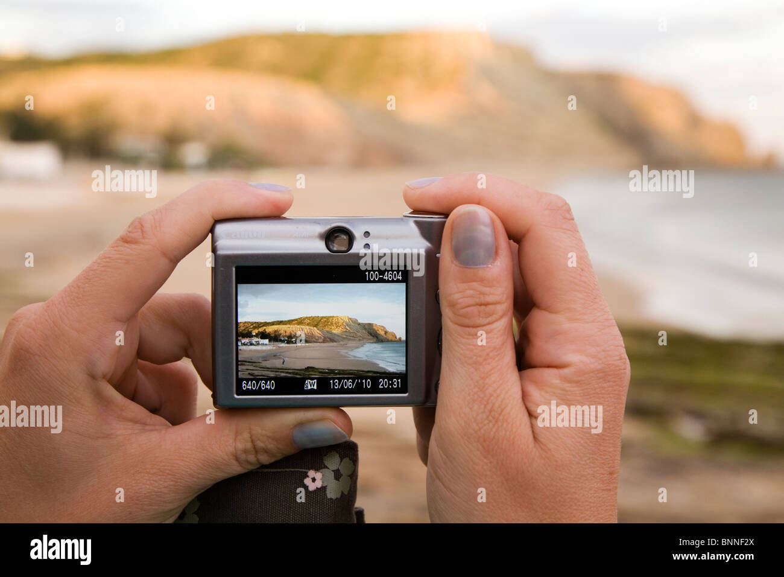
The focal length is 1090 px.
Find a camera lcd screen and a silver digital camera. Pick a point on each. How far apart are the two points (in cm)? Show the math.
Camera lcd screen: pixel (321, 331), depth ≈ 32.4 cm
Silver digital camera: pixel (325, 311), depth ≈ 32.3 cm
Difference across the image ≈ 0.6 cm
Depth difference = 32.4 - 32.3 = 0.1 cm
Straight-line distance = √(difference across the image² + depth difference²) = √(0.6² + 0.1²) = 0.6 cm
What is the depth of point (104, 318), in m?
0.33
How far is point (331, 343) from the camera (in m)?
0.33
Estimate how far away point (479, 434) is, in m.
0.33
